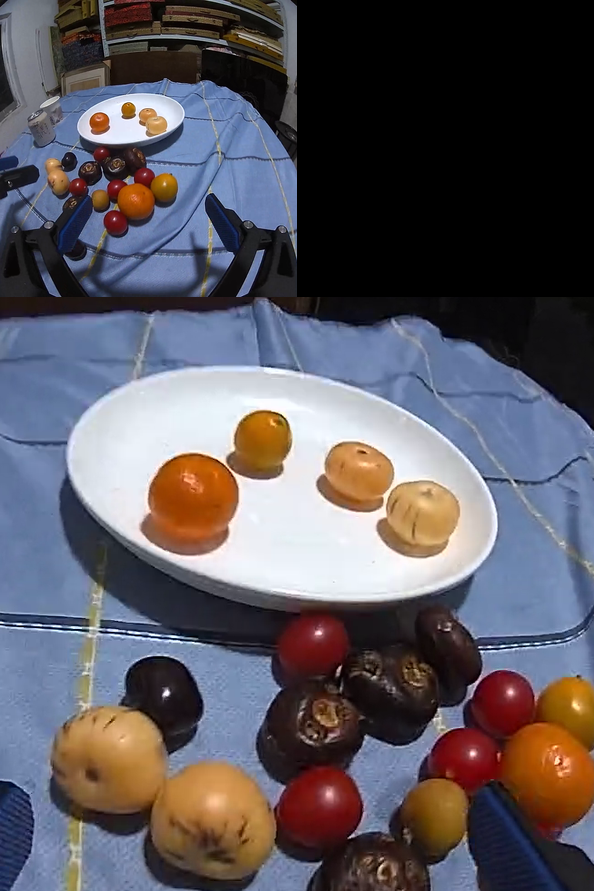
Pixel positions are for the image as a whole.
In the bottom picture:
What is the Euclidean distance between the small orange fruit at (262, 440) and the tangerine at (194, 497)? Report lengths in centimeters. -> Best guess: 8.7 centimeters.
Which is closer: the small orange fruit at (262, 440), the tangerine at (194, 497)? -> It's the tangerine.
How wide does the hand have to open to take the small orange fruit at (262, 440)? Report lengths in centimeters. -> 3.5 centimeters, roughly.
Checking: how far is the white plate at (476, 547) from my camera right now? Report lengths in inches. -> I'd estimate 11.5 inches.
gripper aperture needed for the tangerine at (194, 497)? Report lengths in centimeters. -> I'd put it at 4.5 centimeters.
